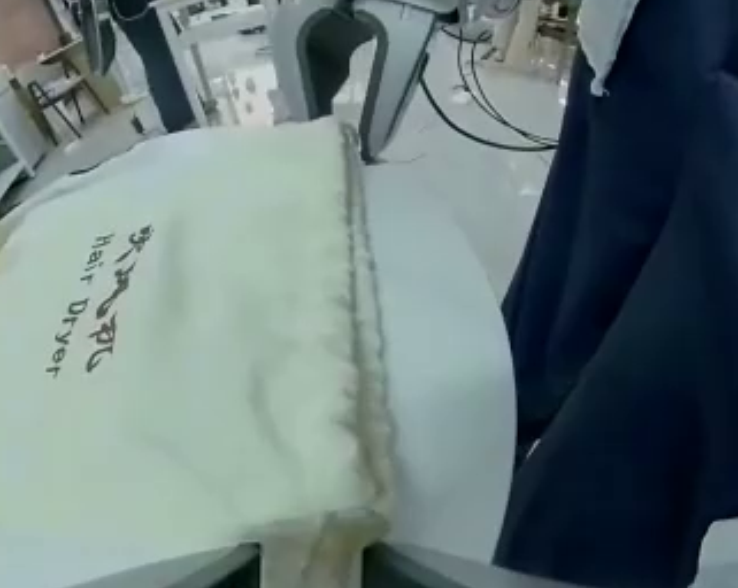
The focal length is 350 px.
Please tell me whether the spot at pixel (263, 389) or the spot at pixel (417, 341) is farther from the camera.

spot at pixel (417, 341)

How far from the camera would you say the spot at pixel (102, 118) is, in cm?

257.8

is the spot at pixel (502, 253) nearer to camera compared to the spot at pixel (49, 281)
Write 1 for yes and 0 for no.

0

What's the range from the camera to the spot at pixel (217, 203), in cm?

16.9

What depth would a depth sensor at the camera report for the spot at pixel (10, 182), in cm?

170.4

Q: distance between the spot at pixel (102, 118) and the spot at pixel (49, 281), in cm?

367.1

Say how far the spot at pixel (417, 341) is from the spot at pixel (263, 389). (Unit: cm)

7.2

